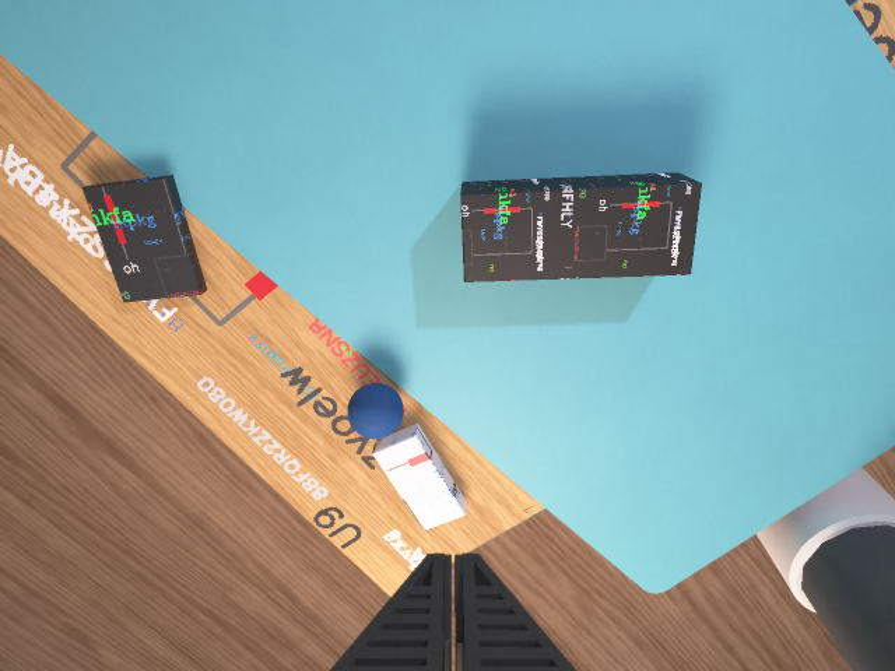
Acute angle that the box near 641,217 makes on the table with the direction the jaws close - 3°
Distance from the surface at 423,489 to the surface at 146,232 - 22.4 cm
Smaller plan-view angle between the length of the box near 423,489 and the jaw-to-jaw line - 63°
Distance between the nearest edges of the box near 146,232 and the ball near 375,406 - 10.4 cm
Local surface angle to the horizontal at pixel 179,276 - 0°
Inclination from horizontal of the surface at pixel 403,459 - 0°
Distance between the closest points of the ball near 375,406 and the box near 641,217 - 8.6 cm
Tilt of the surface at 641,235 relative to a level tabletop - 0°
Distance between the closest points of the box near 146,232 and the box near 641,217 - 15.2 cm
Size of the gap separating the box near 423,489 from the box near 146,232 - 13.9 cm
